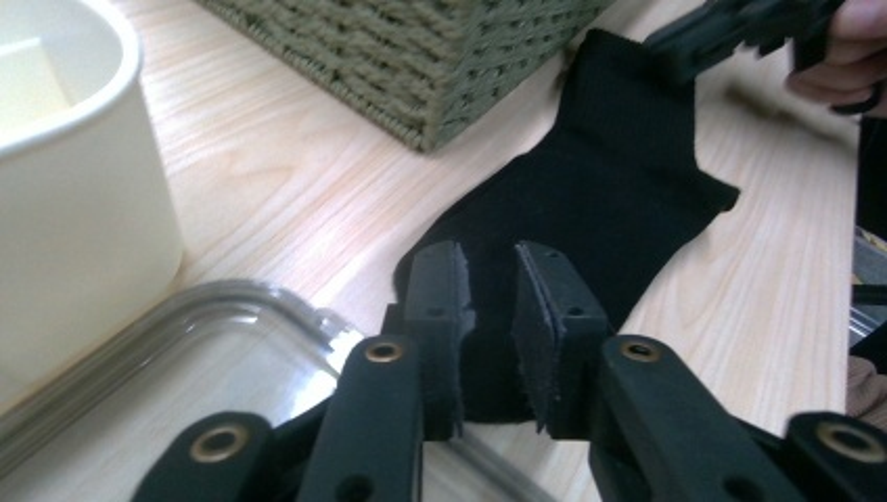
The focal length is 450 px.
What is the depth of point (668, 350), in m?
0.072
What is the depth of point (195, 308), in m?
0.142
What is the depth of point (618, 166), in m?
0.224
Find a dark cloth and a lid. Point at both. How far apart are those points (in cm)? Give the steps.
Dark cloth: at (607, 195), depth ≈ 21.1 cm
Lid: at (233, 350), depth ≈ 13.8 cm
Difference across the image ≈ 15.2 cm
Depth difference = 21.1 - 13.8 = 7.3 cm
Straight-line distance = √(difference across the image² + depth difference²) = √(15.2² + 7.3²) = 16.9 cm
